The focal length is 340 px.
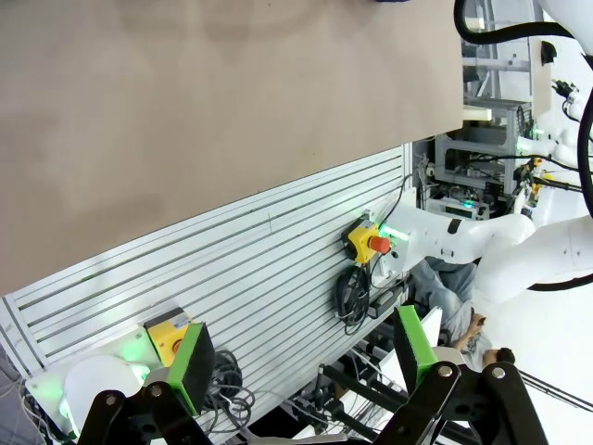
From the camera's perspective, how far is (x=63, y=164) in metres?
0.268

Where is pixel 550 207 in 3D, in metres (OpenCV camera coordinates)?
(2.070, -0.174, 2.218)

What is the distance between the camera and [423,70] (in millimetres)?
650

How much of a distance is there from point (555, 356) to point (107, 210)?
10.050 feet

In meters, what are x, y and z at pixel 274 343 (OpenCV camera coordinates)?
(-0.055, 0.264, 0.744)

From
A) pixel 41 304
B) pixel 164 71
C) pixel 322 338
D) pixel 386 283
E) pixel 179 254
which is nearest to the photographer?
pixel 164 71

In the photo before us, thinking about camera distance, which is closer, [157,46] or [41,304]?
[157,46]

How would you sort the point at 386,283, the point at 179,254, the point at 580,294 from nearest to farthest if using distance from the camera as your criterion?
the point at 179,254 → the point at 386,283 → the point at 580,294

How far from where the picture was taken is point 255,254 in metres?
0.643

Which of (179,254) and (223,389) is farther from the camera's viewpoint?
(223,389)

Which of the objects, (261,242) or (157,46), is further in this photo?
(261,242)

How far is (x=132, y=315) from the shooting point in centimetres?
49.5

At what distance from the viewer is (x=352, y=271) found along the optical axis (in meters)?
0.843

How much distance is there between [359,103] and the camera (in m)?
0.533

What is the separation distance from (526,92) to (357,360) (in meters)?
3.947

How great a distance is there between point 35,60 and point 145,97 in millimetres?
129

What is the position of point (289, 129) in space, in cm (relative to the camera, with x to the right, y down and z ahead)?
(-1.2, -13.5, 44.8)

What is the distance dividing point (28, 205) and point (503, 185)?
2911 millimetres

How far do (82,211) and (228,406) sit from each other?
536mm

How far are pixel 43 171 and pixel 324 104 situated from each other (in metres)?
0.386

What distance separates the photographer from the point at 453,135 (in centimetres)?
239.1

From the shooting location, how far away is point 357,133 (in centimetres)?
54.6

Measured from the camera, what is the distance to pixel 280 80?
0.416 m
